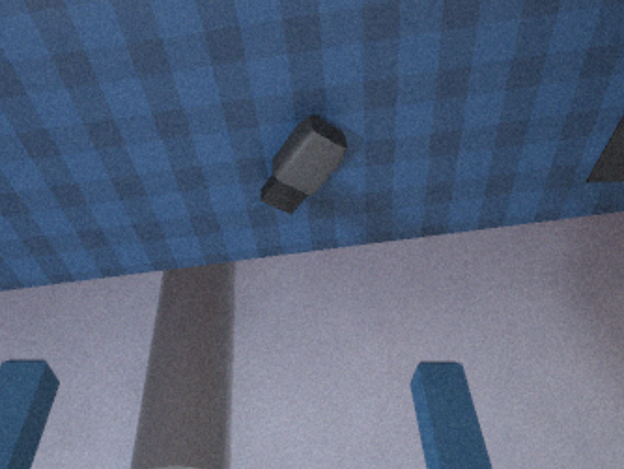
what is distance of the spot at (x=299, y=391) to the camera 0.516m
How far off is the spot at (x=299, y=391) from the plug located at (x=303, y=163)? 0.368m
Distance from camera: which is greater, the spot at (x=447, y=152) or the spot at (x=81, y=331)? the spot at (x=81, y=331)
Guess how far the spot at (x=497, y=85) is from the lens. 0.209m
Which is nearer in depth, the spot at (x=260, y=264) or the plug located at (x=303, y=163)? the plug located at (x=303, y=163)
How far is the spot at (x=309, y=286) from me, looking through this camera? 0.616m
